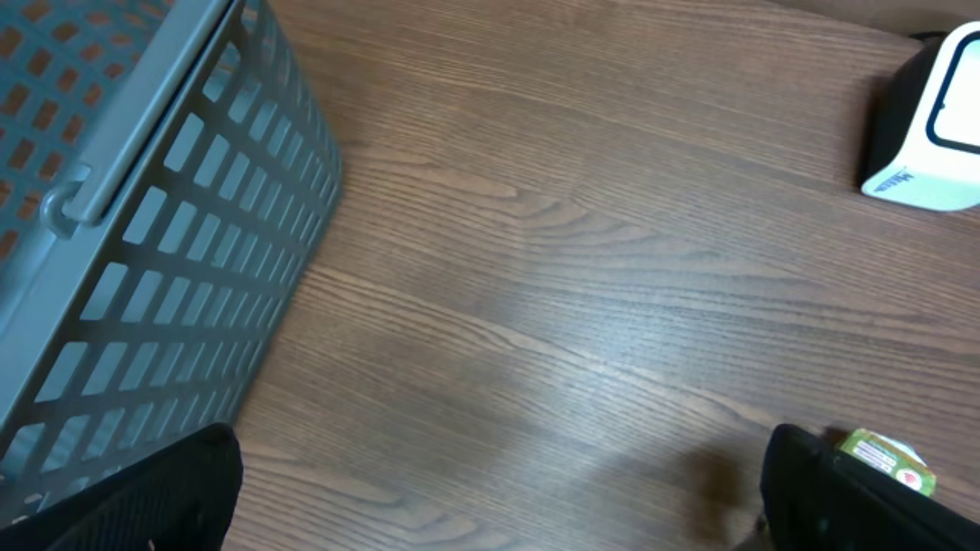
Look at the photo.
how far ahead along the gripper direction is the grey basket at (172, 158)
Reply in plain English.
For the fingertips to be even with the grey basket at (172, 158), the arm must advance 14.8 cm.
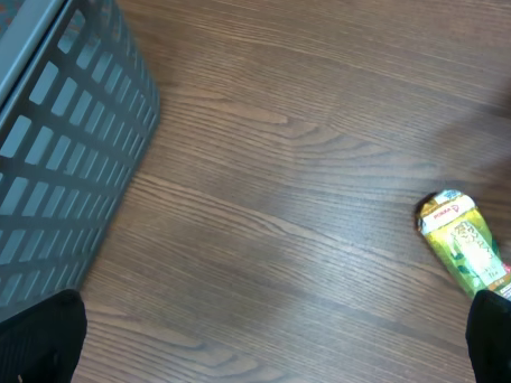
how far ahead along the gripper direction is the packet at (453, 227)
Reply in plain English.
For the fingertips to be even with the packet at (453, 227), the arm must advance 25.8 cm.
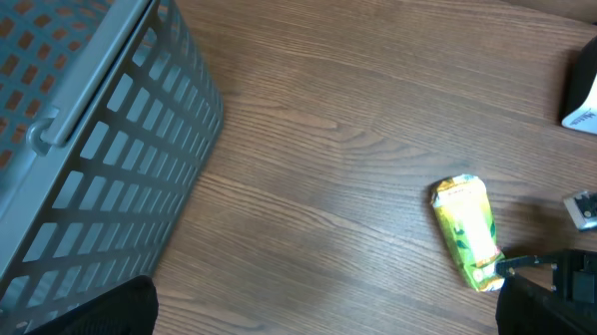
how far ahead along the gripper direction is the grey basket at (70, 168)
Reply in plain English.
For the fingertips to be even with the grey basket at (70, 168), the arm must advance 10.4 cm.
